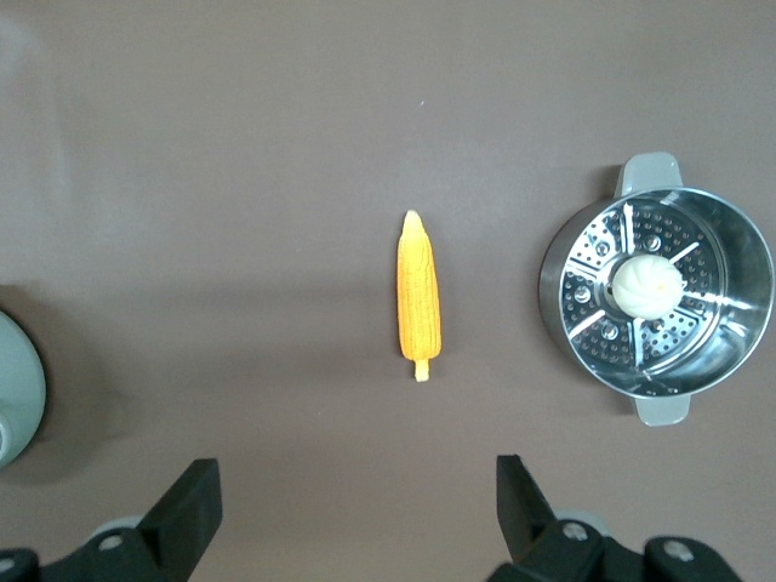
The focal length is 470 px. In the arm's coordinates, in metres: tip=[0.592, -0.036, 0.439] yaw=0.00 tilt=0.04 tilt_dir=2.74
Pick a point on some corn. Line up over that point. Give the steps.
Corn: pixel (416, 275)
Going straight down, the gripper lands at: (392, 305)
Error right in the picture ≈ 0.030 m
Error up in the picture ≈ 0.041 m
Picture right, in the arm's axes = (cos(yaw), sin(yaw)) = (cos(0.00), sin(0.00)) = (1.000, 0.000)
Picture up, in the arm's axes = (-sin(yaw), cos(yaw)) = (0.000, 1.000)
Move = error right × picture right + error up × picture up = 0.030 × (1.000, 0.000) + 0.041 × (0.000, 1.000) = (0.030, 0.041) m
Goal = tip + move = (0.592, -0.036) + (0.030, 0.041) = (0.622, 0.005) m
Length of the move = √(0.030² + 0.041²) = 0.051 m
Already lined up (within 0.02 m)? 0.051 ≥ 0.02, so no
